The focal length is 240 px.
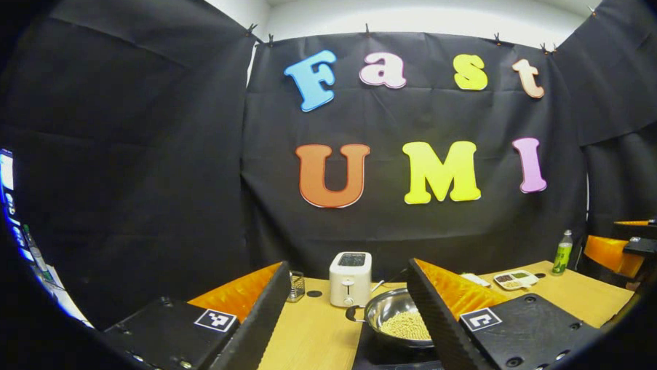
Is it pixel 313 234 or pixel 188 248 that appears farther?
pixel 313 234

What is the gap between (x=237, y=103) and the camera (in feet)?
3.453

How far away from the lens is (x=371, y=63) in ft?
3.292

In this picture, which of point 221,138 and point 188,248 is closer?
point 188,248

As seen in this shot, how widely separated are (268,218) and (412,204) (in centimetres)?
65.5

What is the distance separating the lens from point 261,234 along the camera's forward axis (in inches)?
41.90

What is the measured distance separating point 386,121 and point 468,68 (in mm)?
581

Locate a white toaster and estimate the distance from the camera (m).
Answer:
[350, 279], 0.646 m

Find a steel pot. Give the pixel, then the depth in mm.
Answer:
[400, 317], 484 mm

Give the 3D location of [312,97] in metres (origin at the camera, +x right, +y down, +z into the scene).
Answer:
(-0.084, -0.472, 1.040)

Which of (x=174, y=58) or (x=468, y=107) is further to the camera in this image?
(x=468, y=107)

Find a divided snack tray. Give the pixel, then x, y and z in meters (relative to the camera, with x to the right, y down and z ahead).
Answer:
(518, 279), at (0.687, 0.434, 0.587)

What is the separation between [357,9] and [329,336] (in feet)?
8.325

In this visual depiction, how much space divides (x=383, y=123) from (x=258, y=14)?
2036 mm

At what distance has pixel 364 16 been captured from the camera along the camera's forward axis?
5.105ft

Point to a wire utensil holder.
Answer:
(295, 285)

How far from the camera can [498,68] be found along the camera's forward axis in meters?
0.848

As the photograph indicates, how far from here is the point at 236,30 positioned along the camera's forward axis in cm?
100.1

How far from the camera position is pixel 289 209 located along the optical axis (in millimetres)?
1038

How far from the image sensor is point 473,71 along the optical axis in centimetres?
89.2

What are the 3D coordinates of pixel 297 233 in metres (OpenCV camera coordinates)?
(-0.144, 0.250, 1.030)
